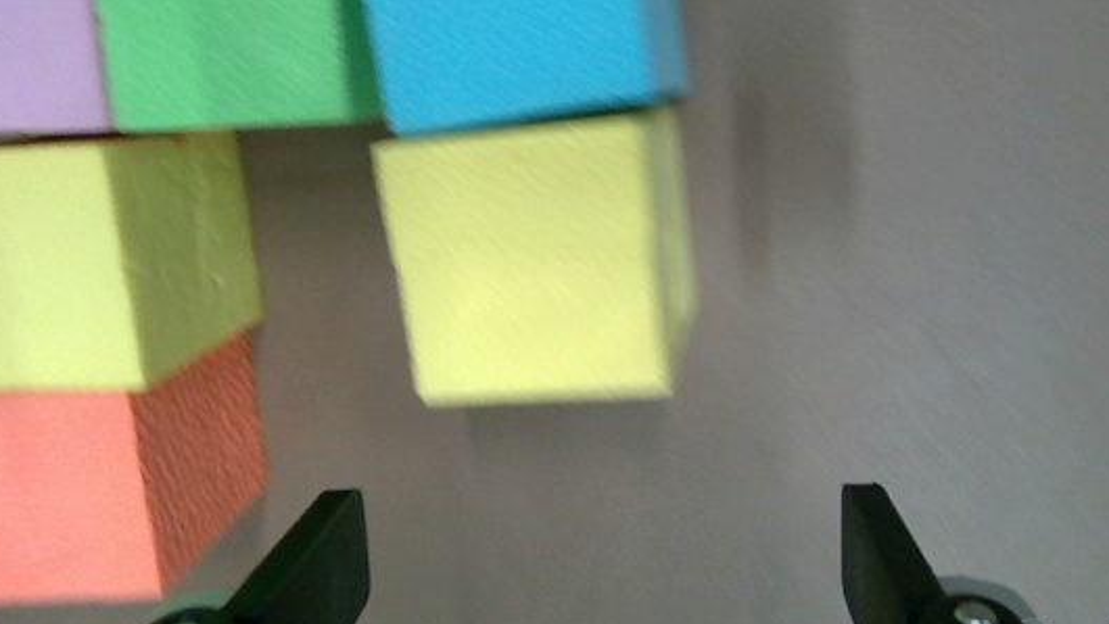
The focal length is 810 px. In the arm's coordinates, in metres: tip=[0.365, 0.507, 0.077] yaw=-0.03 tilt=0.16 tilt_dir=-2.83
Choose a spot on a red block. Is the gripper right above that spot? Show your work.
Red block: pixel (113, 489)
Spot straight below the gripper: (661, 356)
Gap right in the picture ≈ -0.135 m
Gap up in the picture ≈ -0.021 m
Picture right, in the arm's axes = (cos(yaw), sin(yaw)) = (cos(-0.03), sin(-0.03)) = (1.000, -0.030)
Picture up, in the arm's axes = (-sin(yaw), cos(yaw)) = (0.030, 1.000)
Move = gap right × picture right + gap up × picture up = -0.135 × (1.000, -0.030) + (-0.021) × (0.030, 1.000) = (-0.136, -0.017) m
Target = tip + move = (0.365, 0.507) + (-0.136, -0.017) = (0.229, 0.490) m
Length of the move = √((-0.136)² + (-0.017)²) = 0.137 m
Lined up (within 0.02 m)? 0.137 ≥ 0.02, so no
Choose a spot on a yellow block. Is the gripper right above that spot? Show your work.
Yellow block: pixel (539, 238)
Spot straight below the gripper: (661, 356)
Gap right in the picture ≈ -0.016 m
Gap up in the picture ≈ 0.050 m
Picture right, in the arm's axes = (cos(yaw), sin(yaw)) = (cos(-0.03), sin(-0.03)) = (1.000, -0.030)
Picture up, in the arm's axes = (-sin(yaw), cos(yaw)) = (0.030, 1.000)
Move = gap right × picture right + gap up × picture up = -0.016 × (1.000, -0.030) + 0.050 × (0.030, 1.000) = (-0.015, 0.050) m
Target = tip + move = (0.365, 0.507) + (-0.015, 0.050) = (0.350, 0.557) m
Length of the move = √((-0.015)² + 0.050²) = 0.052 m
Lined up (within 0.02 m)? 0.052 ≥ 0.02, so no
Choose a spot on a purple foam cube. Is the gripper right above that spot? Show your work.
Purple foam cube: pixel (42, 53)
Spot straight below the gripper: (661, 356)
Gap right in the picture ≈ -0.134 m
Gap up in the picture ≈ 0.090 m
Picture right, in the arm's axes = (cos(yaw), sin(yaw)) = (cos(-0.03), sin(-0.03)) = (1.000, -0.030)
Picture up, in the arm's axes = (-sin(yaw), cos(yaw)) = (0.030, 1.000)
Move = gap right × picture right + gap up × picture up = -0.134 × (1.000, -0.030) + 0.090 × (0.030, 1.000) = (-0.131, 0.094) m
Target = tip + move = (0.365, 0.507) + (-0.131, 0.094) = (0.234, 0.601) m
Length of the move = √((-0.131)² + 0.094²) = 0.161 m
Lined up (within 0.02 m)? 0.161 ≥ 0.02, so no
